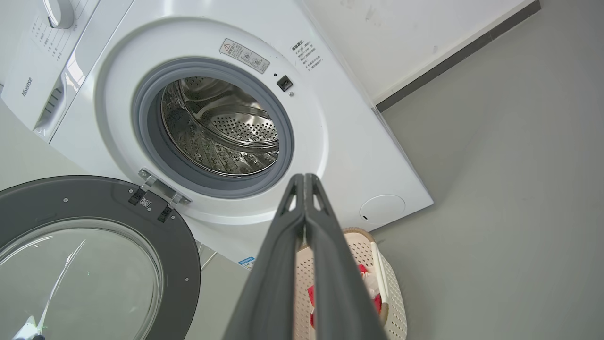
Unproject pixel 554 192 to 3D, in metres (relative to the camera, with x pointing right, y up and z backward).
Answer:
(0.518, -0.051, -0.450)

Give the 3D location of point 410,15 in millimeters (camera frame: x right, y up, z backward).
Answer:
(404, 551, -833)

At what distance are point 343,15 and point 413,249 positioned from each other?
812mm

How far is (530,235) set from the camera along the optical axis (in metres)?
0.436

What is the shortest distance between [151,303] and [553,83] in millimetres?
1133

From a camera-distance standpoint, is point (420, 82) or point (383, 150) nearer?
point (383, 150)

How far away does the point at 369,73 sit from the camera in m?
0.960

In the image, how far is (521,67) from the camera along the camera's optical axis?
0.700 m

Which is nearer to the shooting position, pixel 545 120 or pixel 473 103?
pixel 545 120

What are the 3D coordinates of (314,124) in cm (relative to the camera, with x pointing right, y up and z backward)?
(3.1, 8.7, -47.5)

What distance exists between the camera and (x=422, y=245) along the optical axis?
1.858 feet

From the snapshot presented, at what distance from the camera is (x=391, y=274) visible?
0.500m

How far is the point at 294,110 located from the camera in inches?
18.12

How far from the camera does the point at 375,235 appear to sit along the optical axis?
665 millimetres

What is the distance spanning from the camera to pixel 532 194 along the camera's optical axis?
0.476 meters

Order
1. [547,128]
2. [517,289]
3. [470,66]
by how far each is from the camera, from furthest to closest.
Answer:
1. [470,66]
2. [547,128]
3. [517,289]

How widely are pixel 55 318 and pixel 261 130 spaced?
72.2 centimetres

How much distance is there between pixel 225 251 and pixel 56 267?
15.48 inches

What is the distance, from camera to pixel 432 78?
37.47 inches

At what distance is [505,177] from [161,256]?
32.12 inches

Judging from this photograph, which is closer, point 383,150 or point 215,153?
point 383,150

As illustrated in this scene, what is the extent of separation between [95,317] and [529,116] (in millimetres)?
1088

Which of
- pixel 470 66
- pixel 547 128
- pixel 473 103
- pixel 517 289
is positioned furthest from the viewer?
pixel 470 66
